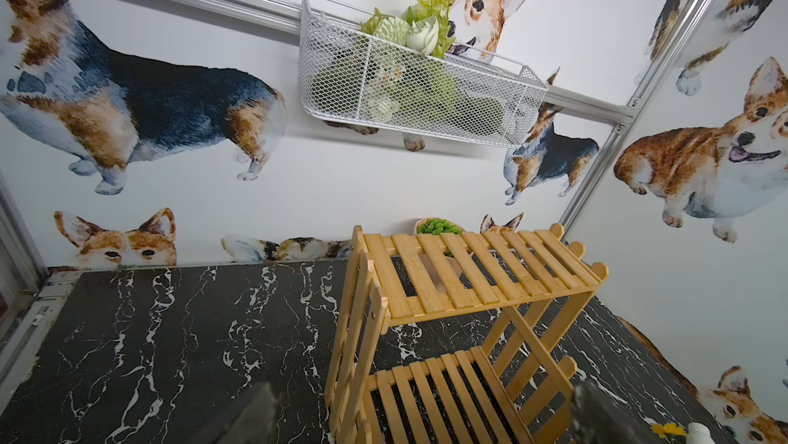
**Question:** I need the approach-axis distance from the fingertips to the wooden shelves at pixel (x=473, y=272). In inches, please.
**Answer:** ~7.5in.

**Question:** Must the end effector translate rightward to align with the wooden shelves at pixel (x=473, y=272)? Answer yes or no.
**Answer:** Yes.

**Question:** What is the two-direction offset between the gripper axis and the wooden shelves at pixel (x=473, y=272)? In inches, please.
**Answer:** 2.0in to the right and 3.5in down.

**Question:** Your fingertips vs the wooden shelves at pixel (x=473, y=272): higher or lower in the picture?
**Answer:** Lower.

